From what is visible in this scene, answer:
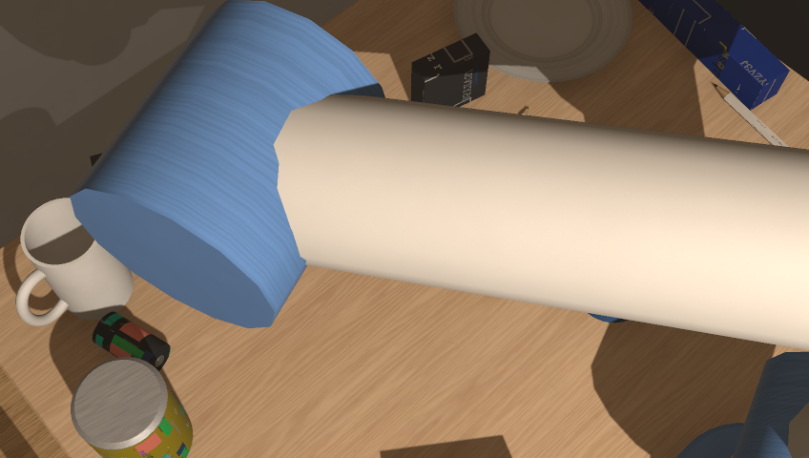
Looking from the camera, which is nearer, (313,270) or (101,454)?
(101,454)

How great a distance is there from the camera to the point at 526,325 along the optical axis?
2.928 feet

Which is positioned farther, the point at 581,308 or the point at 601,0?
the point at 601,0

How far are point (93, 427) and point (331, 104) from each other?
0.412 m

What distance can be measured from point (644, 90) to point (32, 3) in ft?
2.236

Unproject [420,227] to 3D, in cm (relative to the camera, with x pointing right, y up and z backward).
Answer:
(0.7, 0.1, -41.5)

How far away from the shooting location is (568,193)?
1.304 feet

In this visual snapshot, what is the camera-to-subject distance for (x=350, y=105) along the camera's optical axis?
440 millimetres

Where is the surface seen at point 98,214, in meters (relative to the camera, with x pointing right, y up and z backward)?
(-0.139, 0.007, -0.444)

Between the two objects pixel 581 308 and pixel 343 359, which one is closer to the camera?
pixel 581 308

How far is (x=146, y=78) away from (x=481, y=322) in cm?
66.5

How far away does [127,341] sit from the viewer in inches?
33.50

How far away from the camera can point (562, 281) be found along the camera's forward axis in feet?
1.340

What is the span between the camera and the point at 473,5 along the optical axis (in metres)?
1.055

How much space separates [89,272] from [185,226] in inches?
17.89

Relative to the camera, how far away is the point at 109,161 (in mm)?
427

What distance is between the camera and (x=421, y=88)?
951mm
